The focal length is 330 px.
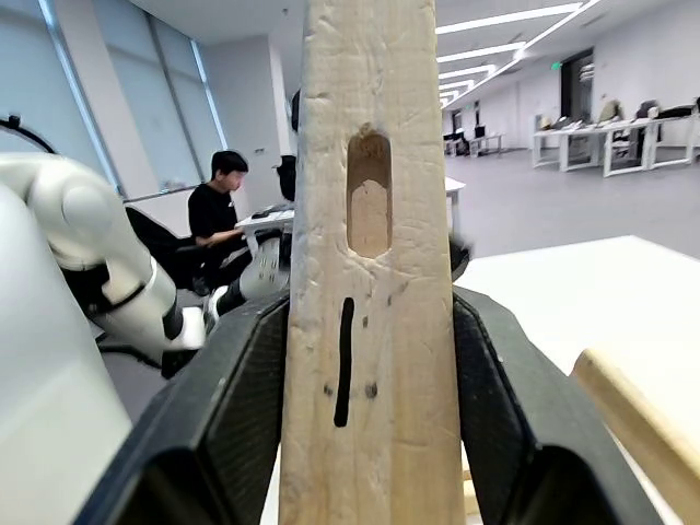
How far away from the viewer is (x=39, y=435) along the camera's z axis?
0.518 ft

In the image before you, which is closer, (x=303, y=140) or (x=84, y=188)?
(x=303, y=140)

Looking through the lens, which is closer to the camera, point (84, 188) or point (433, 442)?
point (433, 442)

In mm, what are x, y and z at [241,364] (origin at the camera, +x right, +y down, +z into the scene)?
(-23, 16, 62)

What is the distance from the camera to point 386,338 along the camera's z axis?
0.251 ft

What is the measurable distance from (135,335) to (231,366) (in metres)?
0.318

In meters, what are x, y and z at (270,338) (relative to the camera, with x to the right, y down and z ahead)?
(-0.021, 0.013, 0.074)

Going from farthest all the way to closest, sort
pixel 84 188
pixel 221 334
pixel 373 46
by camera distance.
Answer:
pixel 84 188 > pixel 373 46 > pixel 221 334

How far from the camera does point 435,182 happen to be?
0.268 ft

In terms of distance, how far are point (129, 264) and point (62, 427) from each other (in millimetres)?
152

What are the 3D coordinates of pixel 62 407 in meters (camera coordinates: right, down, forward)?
(-0.156, 0.067, 0.172)

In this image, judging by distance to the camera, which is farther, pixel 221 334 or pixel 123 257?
pixel 123 257

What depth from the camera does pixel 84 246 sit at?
24.9 centimetres

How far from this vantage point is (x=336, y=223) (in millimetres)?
80

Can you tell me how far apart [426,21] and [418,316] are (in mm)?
85

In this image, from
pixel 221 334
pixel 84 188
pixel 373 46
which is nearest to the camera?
pixel 221 334

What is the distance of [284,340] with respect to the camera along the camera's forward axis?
3.20 inches

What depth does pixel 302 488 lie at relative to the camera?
7.2 cm

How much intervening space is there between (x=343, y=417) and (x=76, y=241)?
27.4cm

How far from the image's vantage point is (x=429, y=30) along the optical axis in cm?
9.5

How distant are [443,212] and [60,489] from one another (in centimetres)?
21.9

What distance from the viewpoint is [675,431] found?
125 mm

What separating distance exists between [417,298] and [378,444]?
0.034m
